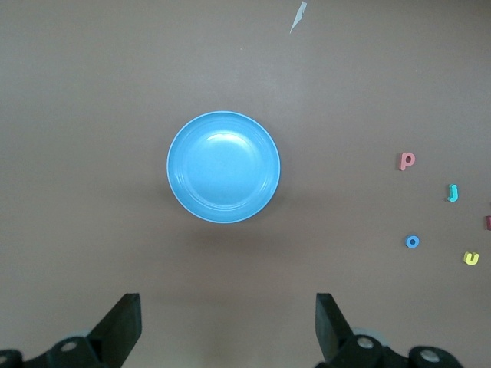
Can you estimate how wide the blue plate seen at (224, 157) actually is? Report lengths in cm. 19.6
